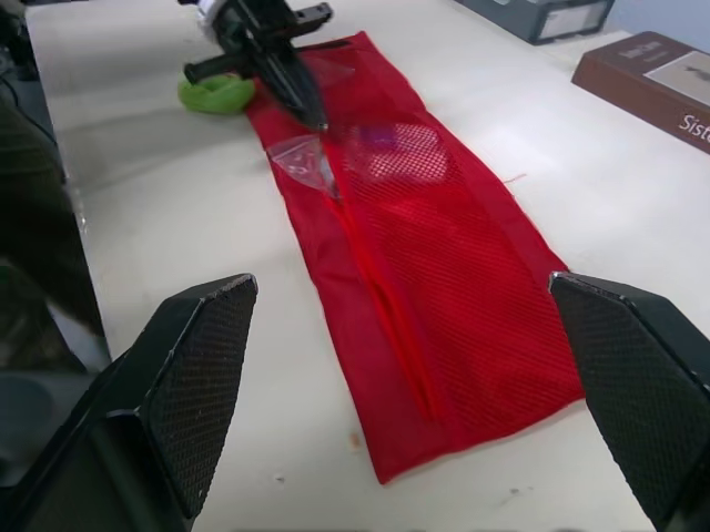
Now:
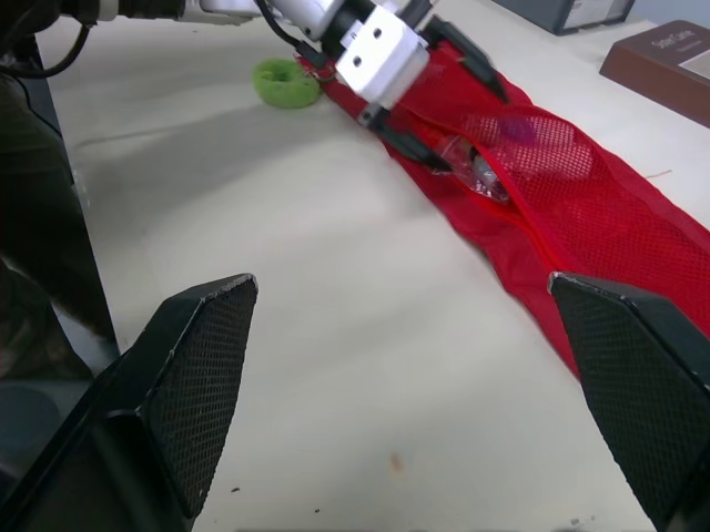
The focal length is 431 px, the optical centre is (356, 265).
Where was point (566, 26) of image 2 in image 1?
[542, 35]
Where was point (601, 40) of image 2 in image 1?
[575, 50]
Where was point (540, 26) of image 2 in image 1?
[517, 35]
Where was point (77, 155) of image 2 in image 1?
[70, 159]
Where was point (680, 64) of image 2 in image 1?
[645, 74]
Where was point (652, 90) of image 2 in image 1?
[619, 98]
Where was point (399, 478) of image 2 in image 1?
[358, 454]
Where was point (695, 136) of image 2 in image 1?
[656, 143]
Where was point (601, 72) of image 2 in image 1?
[573, 81]
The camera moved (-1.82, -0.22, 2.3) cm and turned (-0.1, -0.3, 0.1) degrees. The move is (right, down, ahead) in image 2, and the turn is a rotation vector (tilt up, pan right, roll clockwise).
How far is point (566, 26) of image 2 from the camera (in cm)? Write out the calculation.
Match in image 1: (542, 35)
Lens distortion: small
Corrected for the turn = (542, 35) rotated by (0.1, 0.3, -0.1) degrees = (544, 33)
Disparity in x = 544 − 566 = -22 px
Pixels from centre = 544 − 356 = 188 px
Depth = (focal length × move right − pixels from centre × move ahead) ÷ disparity = (431 × (-1.82) − 188 × 2.3) ÷ (-22) = (-784.42 − 432.4) ÷ (-22) = -1216.82 ÷ (-22) = 55.3 cm
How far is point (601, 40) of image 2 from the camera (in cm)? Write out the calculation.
Match in image 1: (575, 50)
Lens distortion: small
Corrected for the turn = (575, 50) rotated by (0.1, 0.3, -0.1) degrees = (578, 48)
Disparity in x = 578 − 601 = -23 px
Pixels from centre = 578 − 356 = 222 px
Depth = (focal length × move right − pixels from centre × move ahead) ÷ disparity = (431 × (-1.82) − 222 × 2.3) ÷ (-23) = (-784.42 − 510.6) ÷ (-23) = -1295.02 ÷ (-23) = 56.3 cm
